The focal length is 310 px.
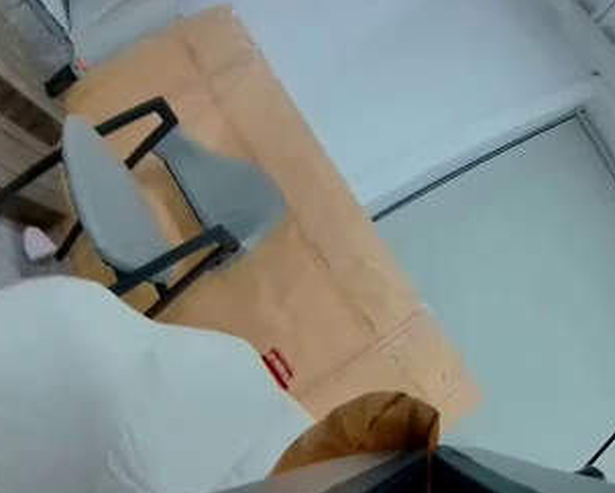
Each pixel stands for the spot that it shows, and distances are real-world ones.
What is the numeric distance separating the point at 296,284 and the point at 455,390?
670 millimetres

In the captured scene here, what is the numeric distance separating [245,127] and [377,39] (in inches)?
28.98

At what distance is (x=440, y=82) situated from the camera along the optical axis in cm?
123.0

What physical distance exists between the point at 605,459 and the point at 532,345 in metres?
0.91

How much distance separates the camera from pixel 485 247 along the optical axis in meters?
1.24

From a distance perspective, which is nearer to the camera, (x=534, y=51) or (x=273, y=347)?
(x=273, y=347)

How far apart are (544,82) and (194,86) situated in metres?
1.61

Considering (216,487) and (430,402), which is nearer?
(216,487)

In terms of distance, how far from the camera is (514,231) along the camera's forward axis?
1243 mm

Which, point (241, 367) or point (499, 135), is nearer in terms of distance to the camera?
point (241, 367)

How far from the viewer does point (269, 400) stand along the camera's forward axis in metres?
0.49

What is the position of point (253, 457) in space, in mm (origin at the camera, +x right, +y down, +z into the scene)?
(-108, 326, 443)

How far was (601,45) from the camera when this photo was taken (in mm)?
1161

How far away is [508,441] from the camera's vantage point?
3.337 ft

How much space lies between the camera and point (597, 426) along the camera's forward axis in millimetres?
936

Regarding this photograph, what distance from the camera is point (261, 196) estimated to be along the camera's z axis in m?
1.03

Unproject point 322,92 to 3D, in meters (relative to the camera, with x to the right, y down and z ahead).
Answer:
(0.033, -0.626, 1.252)

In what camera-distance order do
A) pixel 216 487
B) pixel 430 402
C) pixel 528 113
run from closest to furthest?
1. pixel 216 487
2. pixel 430 402
3. pixel 528 113

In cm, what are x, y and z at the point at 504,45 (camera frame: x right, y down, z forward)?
(90.5, -110.7, 127.1)

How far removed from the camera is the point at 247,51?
1.24 metres

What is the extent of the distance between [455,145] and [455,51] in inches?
21.66

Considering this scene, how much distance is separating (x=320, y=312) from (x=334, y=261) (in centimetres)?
17.6

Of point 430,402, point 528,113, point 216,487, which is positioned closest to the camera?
point 216,487
